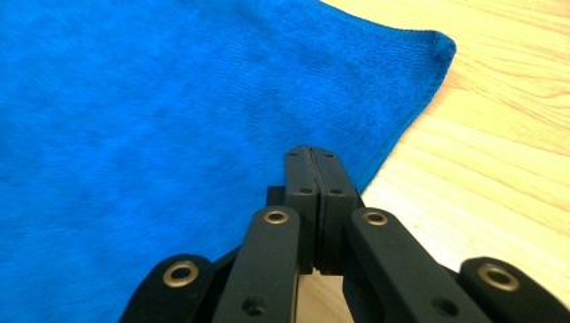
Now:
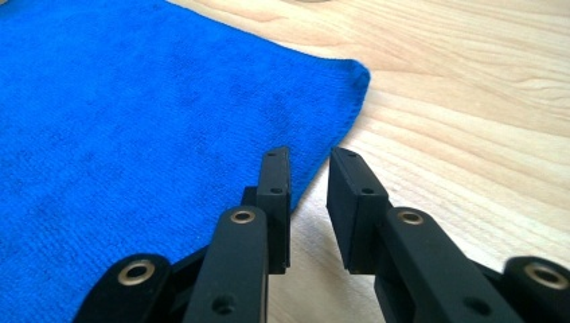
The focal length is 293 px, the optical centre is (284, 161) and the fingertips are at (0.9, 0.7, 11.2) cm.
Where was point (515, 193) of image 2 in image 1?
[550, 231]
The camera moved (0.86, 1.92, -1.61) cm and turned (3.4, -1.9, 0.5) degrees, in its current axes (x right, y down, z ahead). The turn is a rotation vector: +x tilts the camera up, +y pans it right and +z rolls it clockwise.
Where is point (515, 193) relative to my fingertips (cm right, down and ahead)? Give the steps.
Match in image 1: (550, 231)
Lens distortion: small
Corrected for the turn = (550, 231) rotated by (-3.4, 1.9, -0.5) degrees = (574, 250)
Disparity in x = 574 - 515 = 59 px
Pixels from centre = 574 - 284 = 290 px
Depth = (focal length · move right - pixels from centre · move ahead) / disparity = (293 · 0.86 - 290 · (-1.61)) / 59 = (251.98 - (-466.9)) / 59 = 718.88 / 59 = 12.2 cm
Right of the camera = (x - centre x) · depth / focal length = (515 - 284) · 12.2 / 293 = 9.6 cm
Down from the camera = (y - centre y) · depth / focal length = (193 - 161) · 12.2 / 293 = 1.3 cm
From the fingertips = (right, down, depth) - fingertips = (9.6, 1.3, 12.2) - (0.9, 0.7, 11.2) = (8.7, 0.6, 1.0) cm
Between the fingers? no
